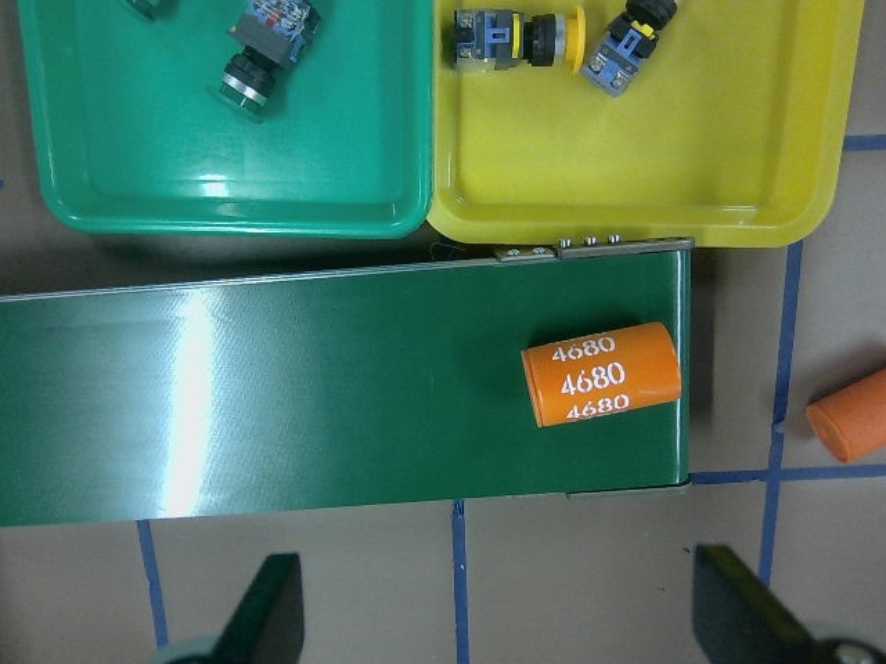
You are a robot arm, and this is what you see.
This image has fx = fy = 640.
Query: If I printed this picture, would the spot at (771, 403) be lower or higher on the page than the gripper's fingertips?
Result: higher
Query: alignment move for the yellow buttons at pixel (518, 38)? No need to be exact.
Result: 3 centimeters to the right, 20 centimeters up
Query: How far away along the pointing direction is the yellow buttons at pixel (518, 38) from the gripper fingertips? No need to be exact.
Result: 23 centimeters
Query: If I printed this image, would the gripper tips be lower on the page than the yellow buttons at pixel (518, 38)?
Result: yes
